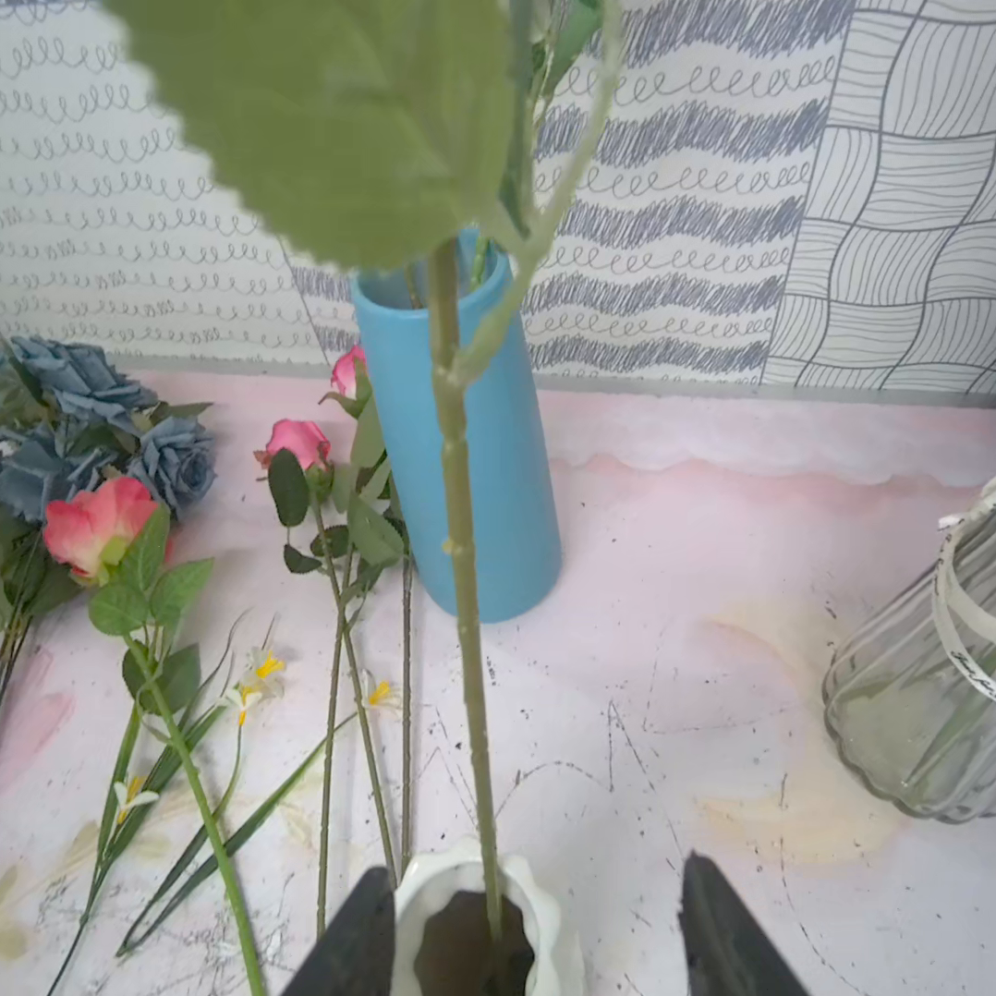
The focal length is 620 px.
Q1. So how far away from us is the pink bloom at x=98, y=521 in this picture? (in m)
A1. 0.421

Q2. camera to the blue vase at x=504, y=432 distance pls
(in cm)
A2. 30.6

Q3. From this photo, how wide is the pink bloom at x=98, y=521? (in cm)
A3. 5.0

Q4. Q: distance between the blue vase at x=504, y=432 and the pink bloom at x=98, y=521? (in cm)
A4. 30.6

